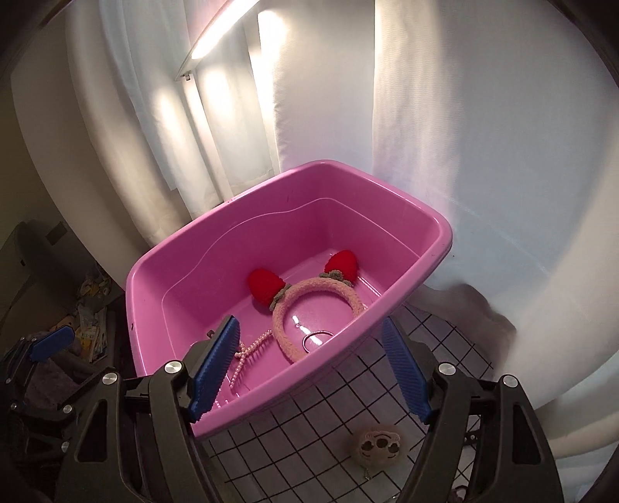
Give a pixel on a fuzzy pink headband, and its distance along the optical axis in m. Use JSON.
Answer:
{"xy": [321, 288], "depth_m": 0.408}

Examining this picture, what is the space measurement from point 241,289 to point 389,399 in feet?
0.990

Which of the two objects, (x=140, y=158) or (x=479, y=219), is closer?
(x=479, y=219)

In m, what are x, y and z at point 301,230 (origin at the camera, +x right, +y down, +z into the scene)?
(-0.016, -0.059, 0.413)

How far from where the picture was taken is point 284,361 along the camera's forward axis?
344 mm

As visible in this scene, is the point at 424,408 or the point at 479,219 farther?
the point at 479,219

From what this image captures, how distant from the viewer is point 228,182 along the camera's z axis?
0.560 metres

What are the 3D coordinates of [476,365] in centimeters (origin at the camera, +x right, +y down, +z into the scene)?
(26.3, 16.1, 28.6)

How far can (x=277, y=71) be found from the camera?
229mm

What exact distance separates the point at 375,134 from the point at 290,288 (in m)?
0.269

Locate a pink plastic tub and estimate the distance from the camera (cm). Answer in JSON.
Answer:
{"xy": [217, 236], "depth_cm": 32.6}

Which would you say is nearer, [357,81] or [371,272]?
[357,81]

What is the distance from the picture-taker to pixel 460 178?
18.7cm

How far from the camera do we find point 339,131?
0.316 meters

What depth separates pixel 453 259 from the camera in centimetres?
26.8

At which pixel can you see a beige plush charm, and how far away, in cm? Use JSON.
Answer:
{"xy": [379, 449], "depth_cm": 21.4}

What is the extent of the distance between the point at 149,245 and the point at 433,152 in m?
0.659

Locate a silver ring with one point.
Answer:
(315, 339)

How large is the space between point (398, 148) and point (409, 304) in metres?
0.254

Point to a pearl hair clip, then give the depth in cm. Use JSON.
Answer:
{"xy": [248, 350], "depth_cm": 34.9}

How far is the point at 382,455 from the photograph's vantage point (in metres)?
0.208

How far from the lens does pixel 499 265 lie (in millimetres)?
232
